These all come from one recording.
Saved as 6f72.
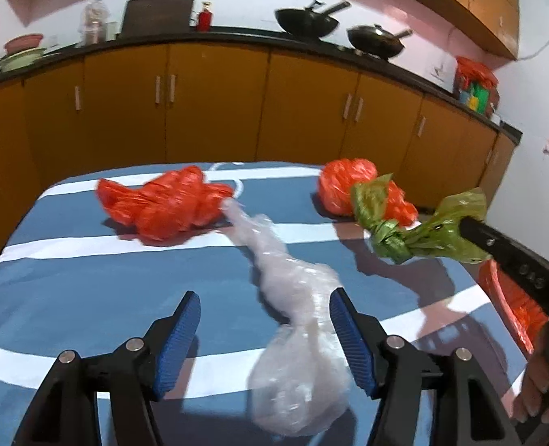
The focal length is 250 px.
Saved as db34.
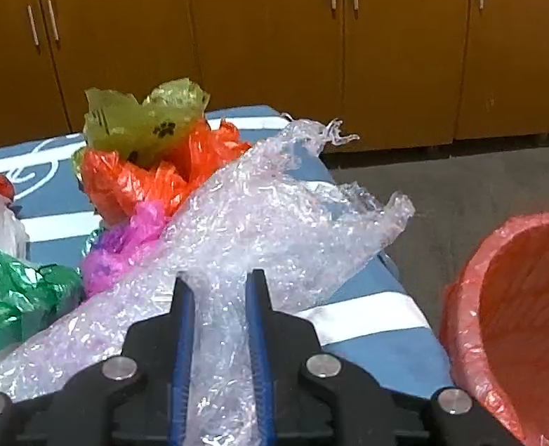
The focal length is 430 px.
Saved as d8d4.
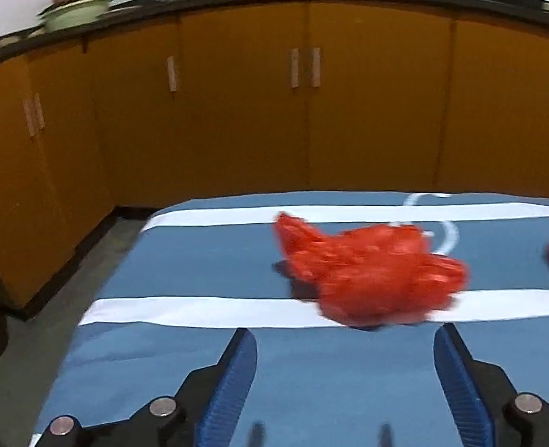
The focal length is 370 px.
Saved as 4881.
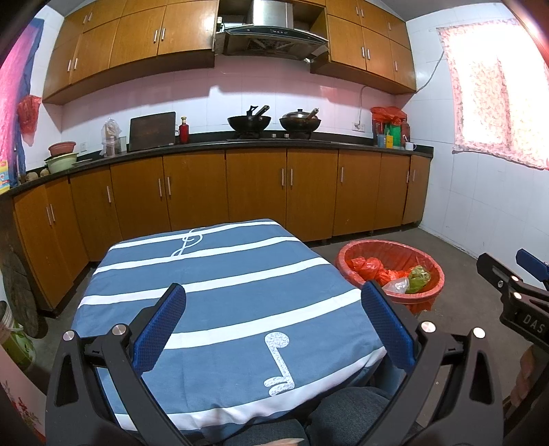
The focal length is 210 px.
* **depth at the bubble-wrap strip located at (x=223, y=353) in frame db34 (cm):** 11
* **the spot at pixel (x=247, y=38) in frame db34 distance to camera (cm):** 99
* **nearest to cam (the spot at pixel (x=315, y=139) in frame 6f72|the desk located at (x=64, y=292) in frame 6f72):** desk located at (x=64, y=292) in frame 6f72
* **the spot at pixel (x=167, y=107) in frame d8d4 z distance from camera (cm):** 108
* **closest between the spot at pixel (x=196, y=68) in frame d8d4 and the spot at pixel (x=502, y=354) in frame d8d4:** spot at pixel (x=502, y=354) in frame d8d4
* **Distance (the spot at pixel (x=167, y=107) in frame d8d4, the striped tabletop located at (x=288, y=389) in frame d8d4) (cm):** 106
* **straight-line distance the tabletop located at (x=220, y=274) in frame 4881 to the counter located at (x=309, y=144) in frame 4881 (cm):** 110
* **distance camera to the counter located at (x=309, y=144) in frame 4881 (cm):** 127
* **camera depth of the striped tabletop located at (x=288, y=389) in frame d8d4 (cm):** 20
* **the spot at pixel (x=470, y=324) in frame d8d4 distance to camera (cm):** 22
